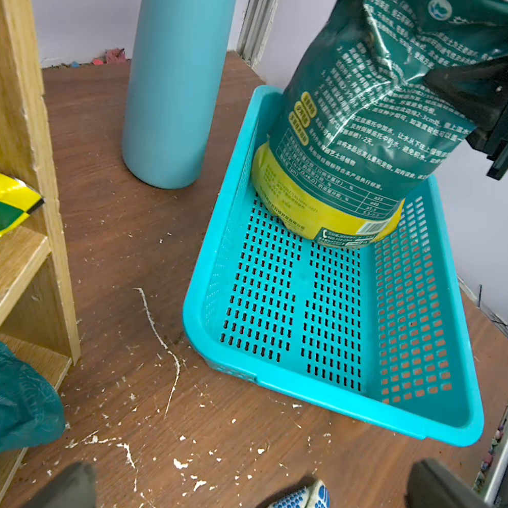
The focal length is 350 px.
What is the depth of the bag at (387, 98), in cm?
32.6
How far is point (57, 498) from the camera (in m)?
0.08
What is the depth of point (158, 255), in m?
0.38
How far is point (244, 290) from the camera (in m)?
0.39
